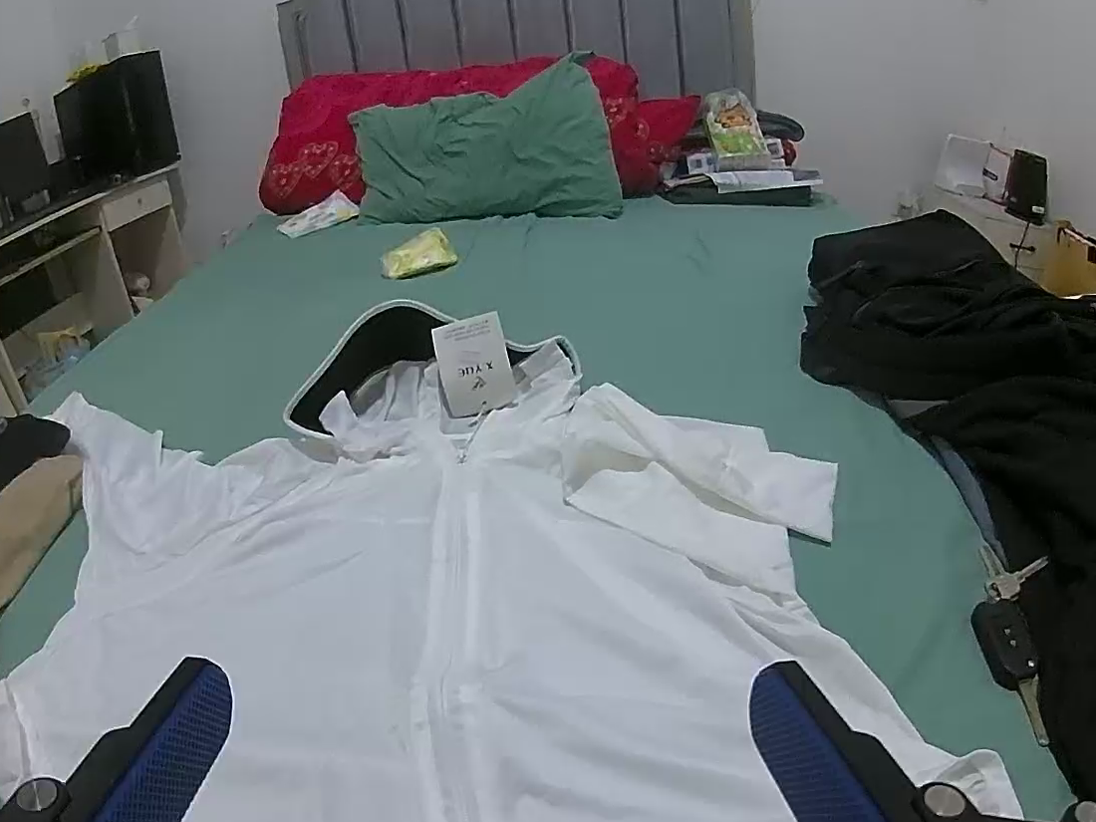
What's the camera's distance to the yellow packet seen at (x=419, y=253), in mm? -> 919 millimetres
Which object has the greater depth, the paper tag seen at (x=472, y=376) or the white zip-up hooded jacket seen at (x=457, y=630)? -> the paper tag
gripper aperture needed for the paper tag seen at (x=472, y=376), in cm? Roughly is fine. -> 6 centimetres
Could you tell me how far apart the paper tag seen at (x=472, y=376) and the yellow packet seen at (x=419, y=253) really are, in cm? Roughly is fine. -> 49 centimetres
